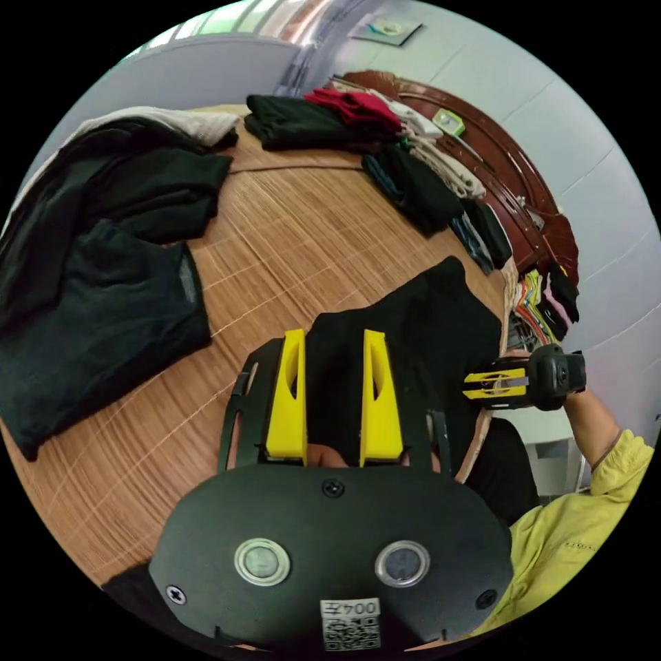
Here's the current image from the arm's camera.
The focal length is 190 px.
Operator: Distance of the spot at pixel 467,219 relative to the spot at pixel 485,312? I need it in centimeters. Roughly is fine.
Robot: 51 centimeters.
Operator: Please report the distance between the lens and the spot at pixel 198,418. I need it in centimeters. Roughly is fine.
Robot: 17 centimeters.
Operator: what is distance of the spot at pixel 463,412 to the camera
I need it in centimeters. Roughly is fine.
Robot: 31 centimeters.
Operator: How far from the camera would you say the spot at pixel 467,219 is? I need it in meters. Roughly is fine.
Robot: 0.64 meters.
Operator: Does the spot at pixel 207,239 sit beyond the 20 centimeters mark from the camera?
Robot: Yes.
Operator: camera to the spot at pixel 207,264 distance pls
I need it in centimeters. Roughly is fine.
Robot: 24 centimeters.
